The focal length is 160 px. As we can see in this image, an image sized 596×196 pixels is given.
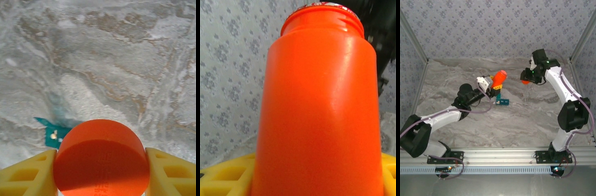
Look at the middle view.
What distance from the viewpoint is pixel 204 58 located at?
1.518 feet

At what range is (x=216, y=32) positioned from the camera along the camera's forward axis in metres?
0.475

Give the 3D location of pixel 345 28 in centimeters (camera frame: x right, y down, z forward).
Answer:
(2.0, -2.9, 6.5)

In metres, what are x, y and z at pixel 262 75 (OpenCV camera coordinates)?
(-0.133, -0.084, 0.609)

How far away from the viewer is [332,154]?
4.7 centimetres

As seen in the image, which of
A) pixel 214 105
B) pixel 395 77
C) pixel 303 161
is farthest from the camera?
pixel 395 77

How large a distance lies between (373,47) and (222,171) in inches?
8.27

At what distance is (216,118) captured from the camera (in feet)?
1.674

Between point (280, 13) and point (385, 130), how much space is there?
57.6 centimetres

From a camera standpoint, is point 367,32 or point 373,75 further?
point 367,32

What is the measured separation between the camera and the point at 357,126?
0.164 ft

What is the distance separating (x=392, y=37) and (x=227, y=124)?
516mm

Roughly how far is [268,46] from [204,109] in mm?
301

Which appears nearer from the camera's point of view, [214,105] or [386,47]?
[386,47]

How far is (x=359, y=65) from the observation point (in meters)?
0.055

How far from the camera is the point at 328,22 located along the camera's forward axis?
64mm

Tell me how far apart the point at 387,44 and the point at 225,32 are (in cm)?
46.0

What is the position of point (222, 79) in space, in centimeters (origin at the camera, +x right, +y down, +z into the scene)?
(-22.7, -5.7, 50.8)

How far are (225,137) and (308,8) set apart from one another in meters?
0.556

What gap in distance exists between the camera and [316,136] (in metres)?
0.048

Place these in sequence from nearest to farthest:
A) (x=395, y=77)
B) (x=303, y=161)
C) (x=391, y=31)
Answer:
(x=303, y=161)
(x=391, y=31)
(x=395, y=77)

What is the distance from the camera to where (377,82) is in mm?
229

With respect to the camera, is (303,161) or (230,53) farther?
(230,53)
